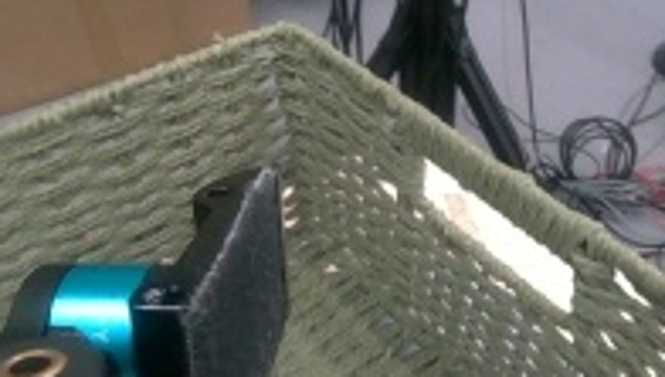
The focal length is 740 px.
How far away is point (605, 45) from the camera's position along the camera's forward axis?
176.5 cm

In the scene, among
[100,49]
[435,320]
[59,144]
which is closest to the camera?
[59,144]

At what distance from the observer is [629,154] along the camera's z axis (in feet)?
4.54

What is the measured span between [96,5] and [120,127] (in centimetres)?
144.2

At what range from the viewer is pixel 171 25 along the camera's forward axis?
1.75 metres

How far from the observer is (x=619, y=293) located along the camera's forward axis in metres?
0.21

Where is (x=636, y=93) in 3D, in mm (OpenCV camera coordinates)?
(690, -216, 1611)

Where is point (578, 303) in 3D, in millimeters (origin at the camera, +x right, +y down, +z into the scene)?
(78, 36, 225)

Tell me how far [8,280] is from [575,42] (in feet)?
5.61

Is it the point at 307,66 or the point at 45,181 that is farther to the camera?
the point at 307,66

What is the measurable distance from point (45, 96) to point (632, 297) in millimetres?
1650

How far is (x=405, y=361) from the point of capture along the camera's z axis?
31.4cm

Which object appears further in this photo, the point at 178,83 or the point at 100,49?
the point at 100,49

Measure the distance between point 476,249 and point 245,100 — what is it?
0.398 ft

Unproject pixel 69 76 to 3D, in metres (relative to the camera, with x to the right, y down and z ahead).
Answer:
(-0.570, -0.246, 1.683)

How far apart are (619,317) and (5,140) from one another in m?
0.21

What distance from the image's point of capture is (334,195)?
0.34m

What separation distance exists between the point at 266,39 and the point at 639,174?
4.048 feet

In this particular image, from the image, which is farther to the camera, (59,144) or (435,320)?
(435,320)

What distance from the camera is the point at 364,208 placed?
1.056ft

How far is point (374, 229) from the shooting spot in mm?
322

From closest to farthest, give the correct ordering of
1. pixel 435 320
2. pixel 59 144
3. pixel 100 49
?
pixel 59 144, pixel 435 320, pixel 100 49

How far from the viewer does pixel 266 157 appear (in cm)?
34.4
